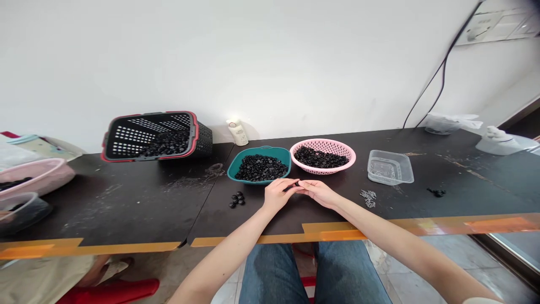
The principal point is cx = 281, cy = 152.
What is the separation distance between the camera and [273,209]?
34.3 centimetres

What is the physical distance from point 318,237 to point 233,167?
0.370 meters

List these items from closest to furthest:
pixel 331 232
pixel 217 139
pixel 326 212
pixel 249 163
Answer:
1. pixel 331 232
2. pixel 326 212
3. pixel 249 163
4. pixel 217 139

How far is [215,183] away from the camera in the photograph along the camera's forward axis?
20.23 inches

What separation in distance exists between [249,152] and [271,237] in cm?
37.9

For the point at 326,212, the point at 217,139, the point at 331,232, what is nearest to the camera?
the point at 331,232

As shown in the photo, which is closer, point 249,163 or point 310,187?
point 310,187

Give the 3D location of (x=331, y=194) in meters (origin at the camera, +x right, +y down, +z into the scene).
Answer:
(0.128, 0.142, 0.341)

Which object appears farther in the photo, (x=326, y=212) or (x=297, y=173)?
(x=297, y=173)

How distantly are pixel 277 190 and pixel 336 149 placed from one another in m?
0.361

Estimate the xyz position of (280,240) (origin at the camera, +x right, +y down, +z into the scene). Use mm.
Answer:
(-2, 289, 331)

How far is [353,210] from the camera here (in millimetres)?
320

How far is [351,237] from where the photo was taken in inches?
12.70

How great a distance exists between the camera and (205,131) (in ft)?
2.063

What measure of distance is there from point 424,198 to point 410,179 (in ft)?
0.293

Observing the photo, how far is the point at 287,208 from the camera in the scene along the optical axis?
15.99 inches

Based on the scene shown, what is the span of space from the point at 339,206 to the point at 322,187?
0.226 ft

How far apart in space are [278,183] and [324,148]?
0.349m

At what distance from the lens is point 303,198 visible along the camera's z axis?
44.1 centimetres

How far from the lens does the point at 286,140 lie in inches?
31.46

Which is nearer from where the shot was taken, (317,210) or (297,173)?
(317,210)

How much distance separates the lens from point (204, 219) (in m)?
0.394

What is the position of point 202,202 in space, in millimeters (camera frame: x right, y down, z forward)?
(-263, 221, 443)
